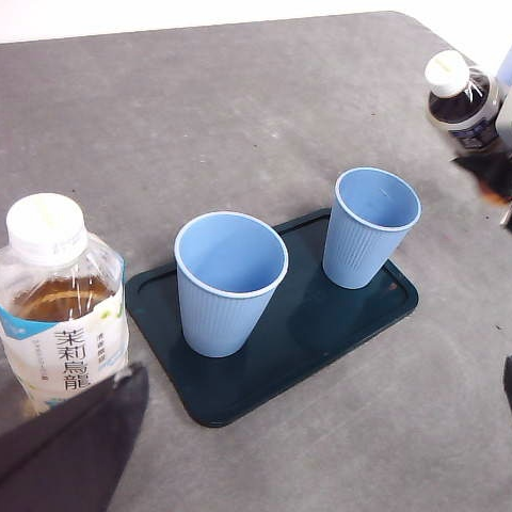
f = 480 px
To swap the bottle at (53, 285) and the blue cup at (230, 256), which way should someone at the camera slide the blue cup, left or right?
left

Would a camera move just long enough to touch the bottle at (53, 285) be too short to touch the blue cup?
yes

In the horizontal range covered by the bottle at (53, 285) and the blue cup, is the blue cup at the left or right end?
right

